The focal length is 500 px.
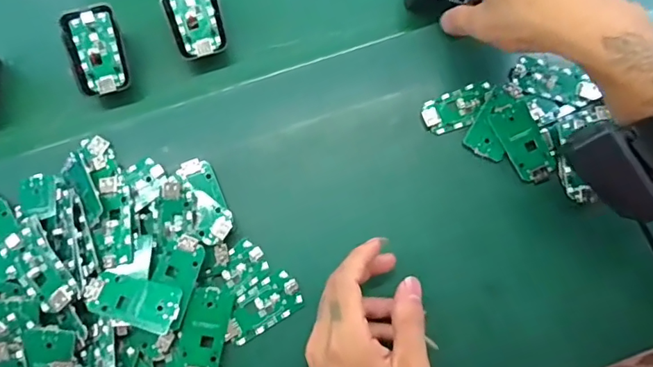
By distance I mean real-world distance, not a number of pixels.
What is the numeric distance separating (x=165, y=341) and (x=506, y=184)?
279 millimetres

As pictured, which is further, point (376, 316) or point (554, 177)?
point (554, 177)

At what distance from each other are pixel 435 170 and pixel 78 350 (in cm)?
28.9

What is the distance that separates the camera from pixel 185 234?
1.182ft

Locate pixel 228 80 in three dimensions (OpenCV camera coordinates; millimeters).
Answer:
(-82, -87, 416)

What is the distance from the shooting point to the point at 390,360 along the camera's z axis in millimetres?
313

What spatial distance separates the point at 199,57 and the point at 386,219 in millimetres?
199

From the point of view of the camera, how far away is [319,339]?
31.5cm

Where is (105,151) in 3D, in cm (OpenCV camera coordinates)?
(-17.2, -2.5, 38.6)

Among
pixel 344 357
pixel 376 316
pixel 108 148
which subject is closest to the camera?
pixel 344 357

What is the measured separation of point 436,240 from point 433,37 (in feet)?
0.569

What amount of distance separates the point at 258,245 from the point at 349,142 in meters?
0.109

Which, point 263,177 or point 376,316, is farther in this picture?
point 263,177

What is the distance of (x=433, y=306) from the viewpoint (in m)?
0.375

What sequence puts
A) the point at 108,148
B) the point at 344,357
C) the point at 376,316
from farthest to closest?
the point at 108,148, the point at 376,316, the point at 344,357

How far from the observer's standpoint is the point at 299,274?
37.5 cm

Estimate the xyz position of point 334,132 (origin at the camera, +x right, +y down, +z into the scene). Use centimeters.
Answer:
(0.6, -4.2, 40.3)

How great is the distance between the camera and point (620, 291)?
0.372 meters

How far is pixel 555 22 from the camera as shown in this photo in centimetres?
31.0

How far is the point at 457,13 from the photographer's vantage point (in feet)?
1.261

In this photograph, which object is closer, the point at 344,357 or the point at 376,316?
the point at 344,357

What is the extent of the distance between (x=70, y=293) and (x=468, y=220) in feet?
0.962

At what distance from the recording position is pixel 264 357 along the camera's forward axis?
0.362 meters
